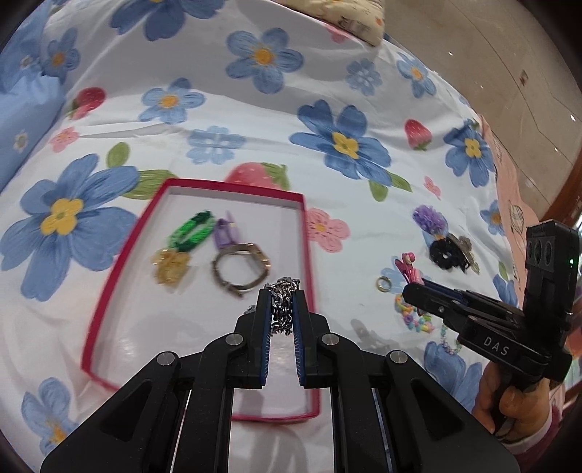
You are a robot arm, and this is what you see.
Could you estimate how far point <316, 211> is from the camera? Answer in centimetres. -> 35
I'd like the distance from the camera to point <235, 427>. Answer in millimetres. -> 127
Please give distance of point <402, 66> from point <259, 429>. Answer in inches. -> 32
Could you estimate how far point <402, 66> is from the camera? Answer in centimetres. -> 43
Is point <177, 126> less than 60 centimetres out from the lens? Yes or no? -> Yes.
